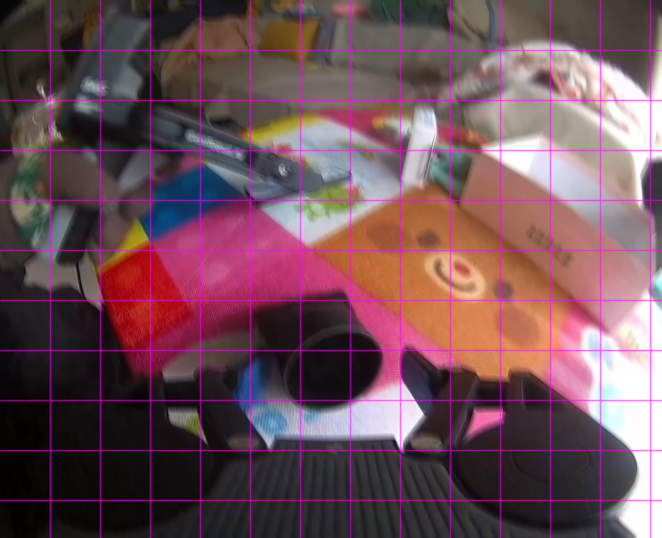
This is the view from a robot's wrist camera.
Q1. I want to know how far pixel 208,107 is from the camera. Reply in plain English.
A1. About 114.9 cm.

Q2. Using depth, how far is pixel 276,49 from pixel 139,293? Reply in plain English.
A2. Best guess: 176.9 cm.

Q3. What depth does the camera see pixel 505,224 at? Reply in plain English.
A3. Approximately 25.7 cm.

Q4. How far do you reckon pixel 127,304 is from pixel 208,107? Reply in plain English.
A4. It comes to 129.9 cm.

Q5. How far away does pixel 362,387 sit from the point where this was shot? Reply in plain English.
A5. 15.2 cm from the camera.

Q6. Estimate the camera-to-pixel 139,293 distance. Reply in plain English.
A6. The camera is 20.6 cm from pixel 139,293.

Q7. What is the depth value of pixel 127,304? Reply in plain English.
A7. Maybe 19.8 cm.

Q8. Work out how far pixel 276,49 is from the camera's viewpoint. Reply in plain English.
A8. The camera is 137.5 cm from pixel 276,49.

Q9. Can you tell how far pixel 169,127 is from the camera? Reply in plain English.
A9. I'd estimate 13.3 cm.

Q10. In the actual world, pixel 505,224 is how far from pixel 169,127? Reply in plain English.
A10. The distance is about 28.0 cm.

